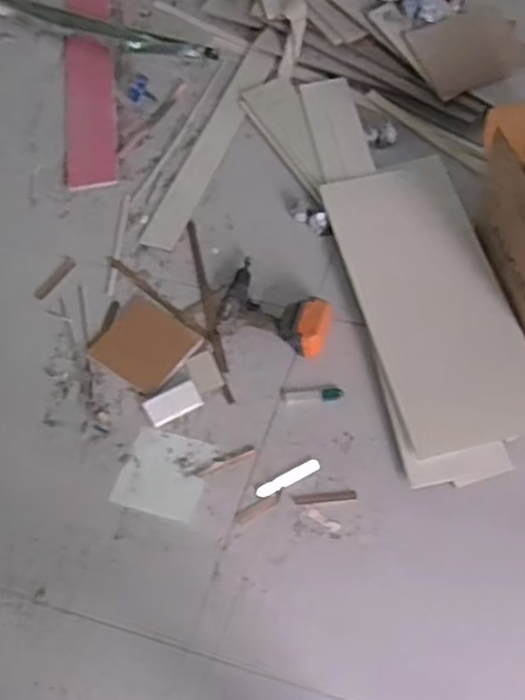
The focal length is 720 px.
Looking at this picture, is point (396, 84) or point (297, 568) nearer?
point (297, 568)

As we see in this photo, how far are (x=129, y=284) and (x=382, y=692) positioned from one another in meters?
1.01

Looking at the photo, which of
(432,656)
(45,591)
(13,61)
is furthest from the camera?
(13,61)

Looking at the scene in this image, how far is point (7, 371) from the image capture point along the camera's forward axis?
1596 millimetres

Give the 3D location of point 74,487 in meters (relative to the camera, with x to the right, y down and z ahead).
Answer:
(-0.377, 0.279, 1.465)

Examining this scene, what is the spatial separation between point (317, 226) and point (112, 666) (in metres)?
1.00

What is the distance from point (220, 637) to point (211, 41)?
140.0 centimetres

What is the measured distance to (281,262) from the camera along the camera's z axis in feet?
5.32

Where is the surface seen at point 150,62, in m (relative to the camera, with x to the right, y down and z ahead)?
(-0.267, -0.693, 1.887)

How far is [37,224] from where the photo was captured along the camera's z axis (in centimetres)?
175.0

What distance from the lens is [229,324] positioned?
158.6 cm

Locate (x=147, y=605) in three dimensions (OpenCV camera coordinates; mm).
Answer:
(-218, 486, 1348)

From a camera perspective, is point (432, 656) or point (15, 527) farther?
point (15, 527)

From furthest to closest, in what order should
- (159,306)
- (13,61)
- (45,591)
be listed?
(13,61) > (159,306) > (45,591)

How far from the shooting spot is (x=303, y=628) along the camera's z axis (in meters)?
1.30

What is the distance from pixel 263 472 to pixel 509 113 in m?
0.84

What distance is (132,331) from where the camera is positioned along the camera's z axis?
1614mm

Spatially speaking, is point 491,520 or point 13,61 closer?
point 491,520

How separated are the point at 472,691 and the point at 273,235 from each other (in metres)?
1.03

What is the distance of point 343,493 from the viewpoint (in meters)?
1.39

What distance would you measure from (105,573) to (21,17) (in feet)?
4.64

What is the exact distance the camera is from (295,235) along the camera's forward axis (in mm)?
1641

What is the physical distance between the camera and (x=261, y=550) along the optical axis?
1.37 meters
